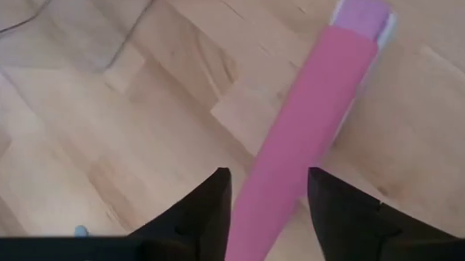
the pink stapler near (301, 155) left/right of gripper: Right.
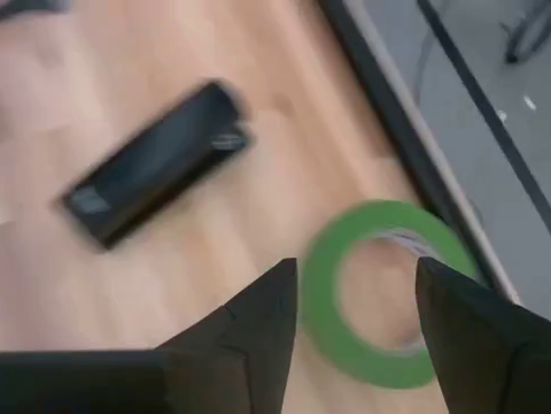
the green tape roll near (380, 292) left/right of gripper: Right.
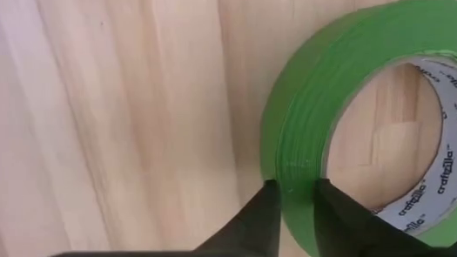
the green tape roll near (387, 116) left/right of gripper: Right.
